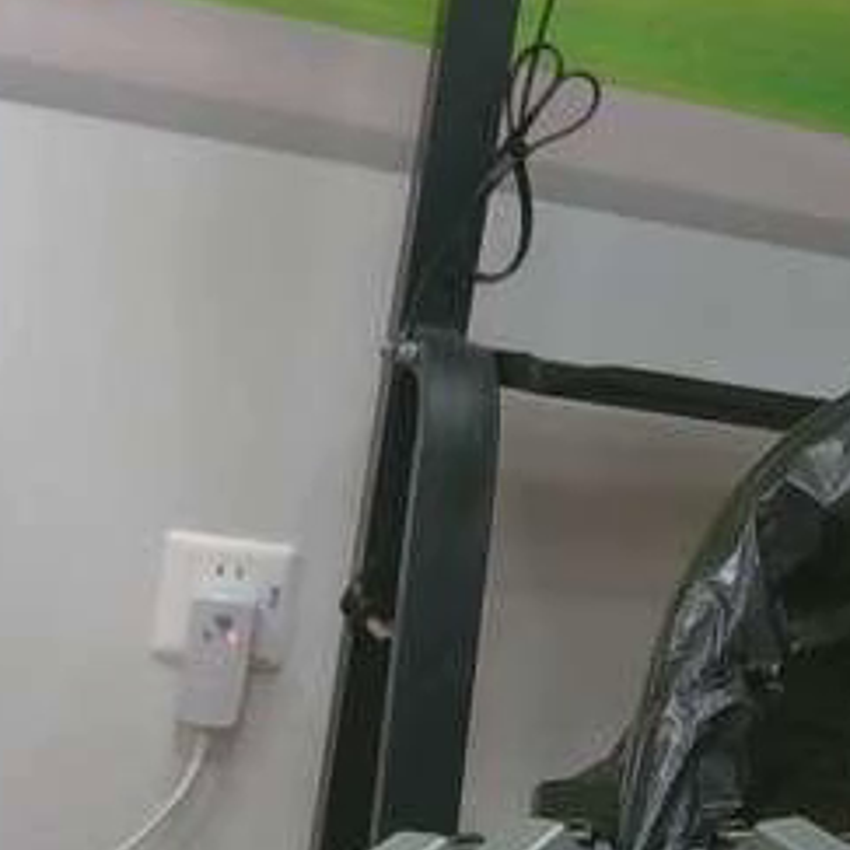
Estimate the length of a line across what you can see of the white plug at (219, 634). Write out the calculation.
Physical size ≈ 9.1 cm
Edge pixels: (207, 724), (227, 586)
Size in the image = √((227 - 207)² + (724 - 586)²) = 139 px
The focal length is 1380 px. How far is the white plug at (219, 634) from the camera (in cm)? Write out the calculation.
Depth = focal length × physical size / size in the image = 1380 × 9.1 / 139 = 90.3 cm
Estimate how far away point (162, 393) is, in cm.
90.2
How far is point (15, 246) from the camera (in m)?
0.869
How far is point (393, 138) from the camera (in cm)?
91.7
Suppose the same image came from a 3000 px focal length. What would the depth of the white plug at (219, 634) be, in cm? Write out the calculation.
Depth = focal length × physical size / size in the image = 3000 × 9.1 / 139 = 196.4 cm
